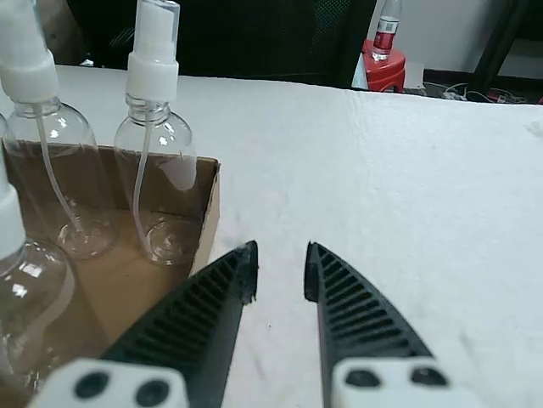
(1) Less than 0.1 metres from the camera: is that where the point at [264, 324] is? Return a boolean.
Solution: False
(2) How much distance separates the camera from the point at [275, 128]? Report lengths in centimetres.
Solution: About 46.6 centimetres.
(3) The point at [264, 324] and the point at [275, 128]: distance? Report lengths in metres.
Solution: About 0.261 metres.
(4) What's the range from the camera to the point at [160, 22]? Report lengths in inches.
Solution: I'd say 7.3 inches.
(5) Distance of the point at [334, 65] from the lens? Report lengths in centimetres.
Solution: Maybe 68.1 centimetres.
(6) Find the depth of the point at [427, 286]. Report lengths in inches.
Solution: Close to 12.1 inches.
